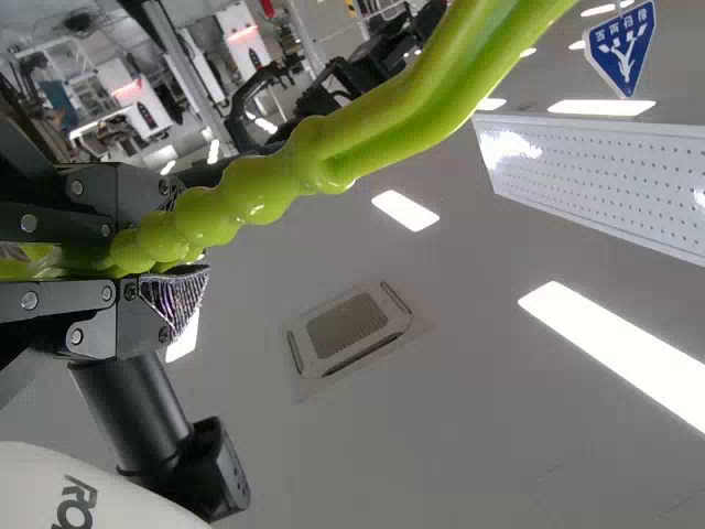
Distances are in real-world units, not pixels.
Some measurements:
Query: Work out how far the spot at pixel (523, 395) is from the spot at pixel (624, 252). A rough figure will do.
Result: 44 in.
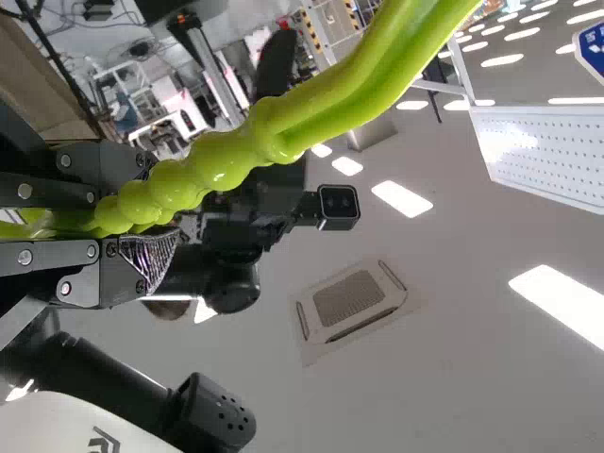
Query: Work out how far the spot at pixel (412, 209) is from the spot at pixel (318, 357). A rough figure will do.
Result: 71 in.
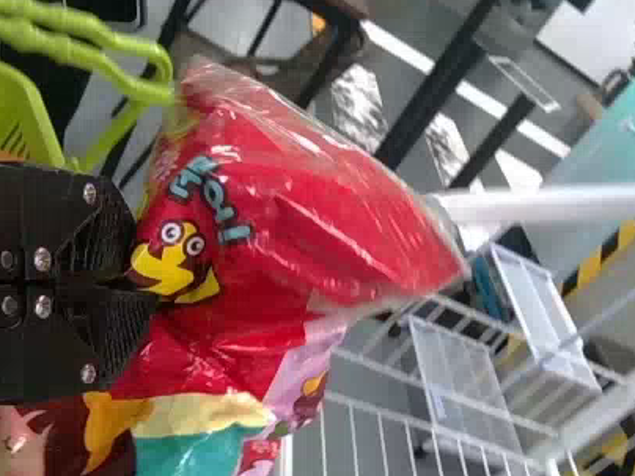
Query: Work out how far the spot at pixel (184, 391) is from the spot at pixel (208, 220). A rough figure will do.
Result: 2 in.
